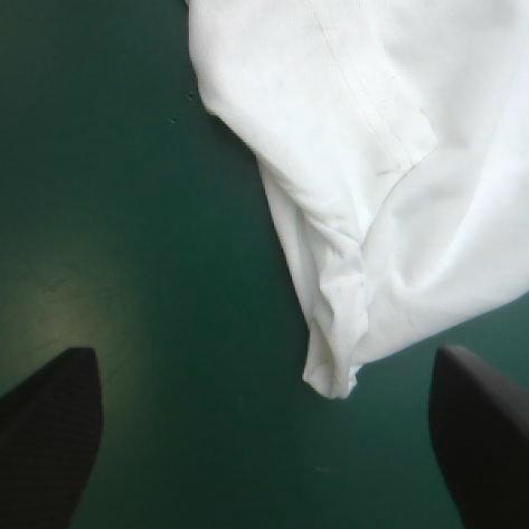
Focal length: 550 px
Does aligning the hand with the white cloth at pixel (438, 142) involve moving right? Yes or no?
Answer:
Yes
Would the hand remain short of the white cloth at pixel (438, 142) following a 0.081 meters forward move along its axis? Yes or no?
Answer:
Yes
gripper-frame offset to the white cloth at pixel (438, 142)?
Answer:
0.081 meters to the right, 0.024 meters up, 0.154 meters forward
